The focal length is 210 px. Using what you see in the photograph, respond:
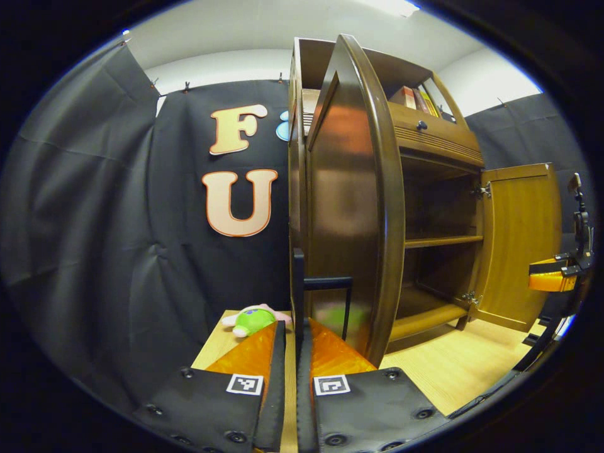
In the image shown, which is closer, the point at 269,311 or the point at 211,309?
the point at 269,311

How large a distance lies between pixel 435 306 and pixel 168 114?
155.8 cm

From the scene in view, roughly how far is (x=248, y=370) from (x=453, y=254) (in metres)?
0.777

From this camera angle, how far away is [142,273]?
61.1 cm

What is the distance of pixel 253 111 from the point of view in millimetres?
800

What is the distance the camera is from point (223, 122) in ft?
2.567

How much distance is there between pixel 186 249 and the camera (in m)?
0.823

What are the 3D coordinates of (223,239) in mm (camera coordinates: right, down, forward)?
(-345, 63, 830)

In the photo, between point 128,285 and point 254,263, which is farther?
point 254,263

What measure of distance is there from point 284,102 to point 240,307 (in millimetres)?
1178

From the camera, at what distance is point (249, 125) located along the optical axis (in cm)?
79.6

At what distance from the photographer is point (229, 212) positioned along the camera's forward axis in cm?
80.2

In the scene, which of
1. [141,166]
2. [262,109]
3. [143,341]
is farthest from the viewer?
[262,109]

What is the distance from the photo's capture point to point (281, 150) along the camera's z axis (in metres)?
0.823

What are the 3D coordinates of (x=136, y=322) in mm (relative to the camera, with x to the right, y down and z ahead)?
(-650, 430, 500)

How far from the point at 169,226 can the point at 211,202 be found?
242mm

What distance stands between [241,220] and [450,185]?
0.852 meters

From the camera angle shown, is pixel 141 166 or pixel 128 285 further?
pixel 141 166

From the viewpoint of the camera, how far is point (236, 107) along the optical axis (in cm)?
79.9

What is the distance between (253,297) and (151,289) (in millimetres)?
475

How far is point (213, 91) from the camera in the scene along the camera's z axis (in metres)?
0.785

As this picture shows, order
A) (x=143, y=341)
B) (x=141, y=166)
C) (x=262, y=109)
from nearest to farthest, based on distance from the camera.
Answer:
(x=143, y=341) < (x=141, y=166) < (x=262, y=109)

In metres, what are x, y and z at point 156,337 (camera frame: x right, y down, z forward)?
(-0.616, 0.539, 0.561)
